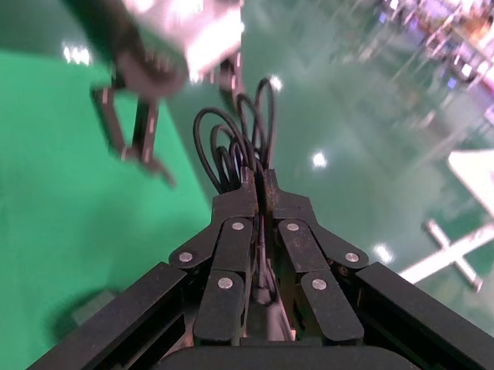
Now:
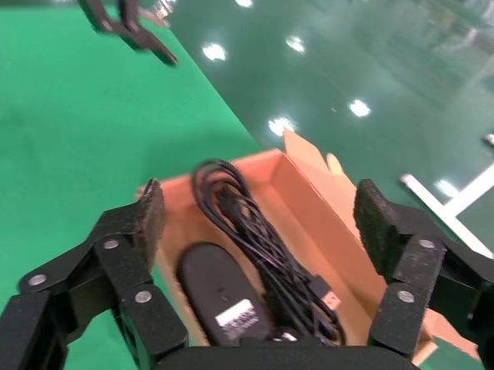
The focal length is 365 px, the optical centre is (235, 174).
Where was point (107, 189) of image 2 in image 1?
[71, 275]
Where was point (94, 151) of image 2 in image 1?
[65, 229]
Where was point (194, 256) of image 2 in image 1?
hidden
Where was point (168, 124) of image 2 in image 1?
[142, 203]
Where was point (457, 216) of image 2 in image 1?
hidden
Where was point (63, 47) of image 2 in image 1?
[52, 105]
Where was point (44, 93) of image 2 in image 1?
[25, 157]
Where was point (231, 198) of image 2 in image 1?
hidden
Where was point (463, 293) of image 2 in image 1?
on the gripper
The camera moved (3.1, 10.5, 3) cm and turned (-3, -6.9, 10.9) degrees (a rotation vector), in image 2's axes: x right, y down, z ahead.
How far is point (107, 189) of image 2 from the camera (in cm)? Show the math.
In image 1: (71, 275)
Lens distortion: small
Without the rotation = (71, 275) rotated by (3, 6.9, -10.9) degrees = (142, 274)
Shift in y = 274 - 189 = 85 px
Pixels from centre = 274 - 174 = 100 px
Depth = (focal length * move down - pixels from centre * move ahead) / shift = (365 * 10.5 - 100 * 3) / 85 = (3832.5 - 300) / 85 = 3532.5 / 85 = 41.6 cm
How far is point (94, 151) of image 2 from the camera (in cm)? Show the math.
In image 1: (65, 229)
Lens distortion: small
Without the rotation = (65, 229) rotated by (3, 6.9, -10.9) degrees = (128, 233)
Shift in y = 233 - 151 = 82 px
Pixels from centre = 233 - 174 = 59 px
Depth = (focal length * move down - pixels from centre * move ahead) / shift = (365 * 10.5 - 59 * 3) / 82 = (3832.5 - 177) / 82 = 3655.5 / 82 = 44.6 cm
